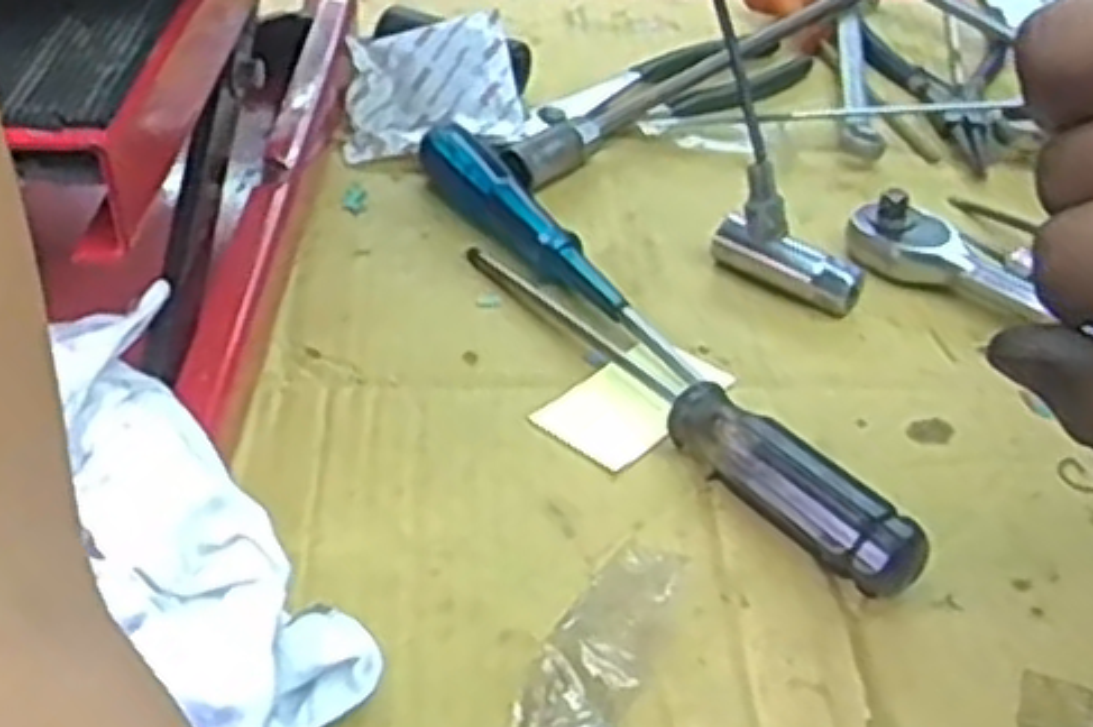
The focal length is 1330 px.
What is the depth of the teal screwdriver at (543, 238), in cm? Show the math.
Edges: (431, 128), (689, 384)
Physical size parallel to the image plane ≈ 15.4 cm
Size in the image = sqrt((689 - 431)^2 + (384 - 128)^2) = 363 px
Distance from the camera = focal length * physical size / size in the image = 1330 * 15.4 / 363 = 56.4 cm
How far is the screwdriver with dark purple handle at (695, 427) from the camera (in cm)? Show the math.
Edges: (466, 250), (916, 578)
Physical size parallel to the image plane ≈ 20.5 cm
Size in the image = sqrt((916 - 466)^2 + (578 - 250)^2) = 557 px
Distance from the camera = focal length * physical size / size in the image = 1330 * 20.5 / 557 = 48.9 cm
